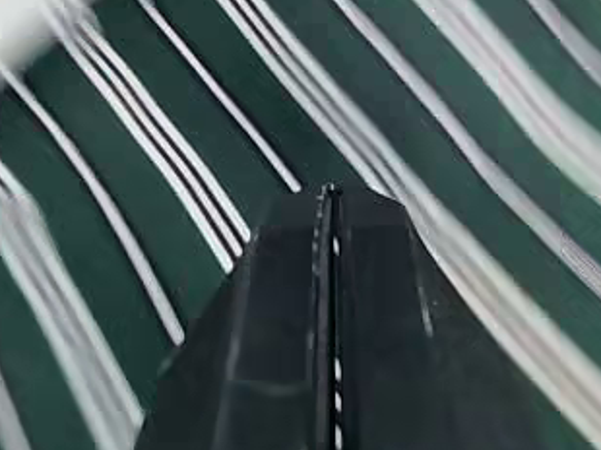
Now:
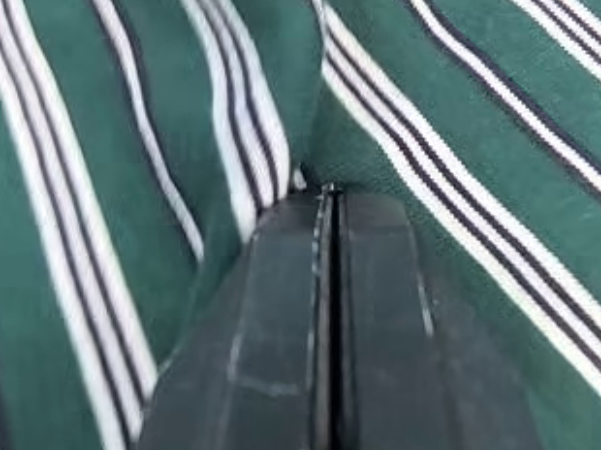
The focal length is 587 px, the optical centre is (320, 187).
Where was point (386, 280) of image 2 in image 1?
on the gripper
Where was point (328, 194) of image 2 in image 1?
on the gripper
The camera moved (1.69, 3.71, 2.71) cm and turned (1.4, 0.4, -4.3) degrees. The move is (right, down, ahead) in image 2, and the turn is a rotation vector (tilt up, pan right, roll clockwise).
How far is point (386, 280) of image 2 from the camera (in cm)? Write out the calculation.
Same point in image 1: it moves with the camera, so can't triangulate
Depth by eye ~ 6.7 cm
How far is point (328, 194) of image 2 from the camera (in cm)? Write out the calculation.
Same point in image 1: it moves with the camera, so can't triangulate
Depth by eye ~ 8.4 cm
